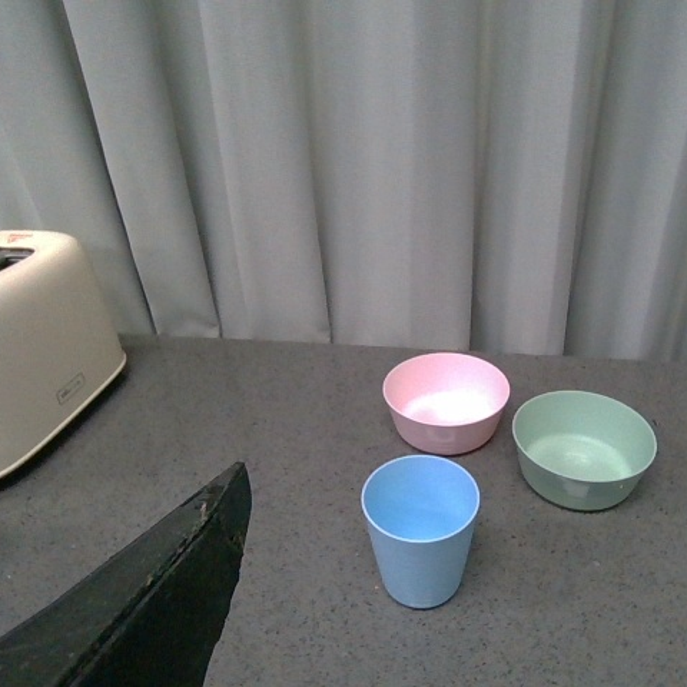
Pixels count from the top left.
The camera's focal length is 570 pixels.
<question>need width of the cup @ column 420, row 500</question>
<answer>around 6.4 cm</answer>
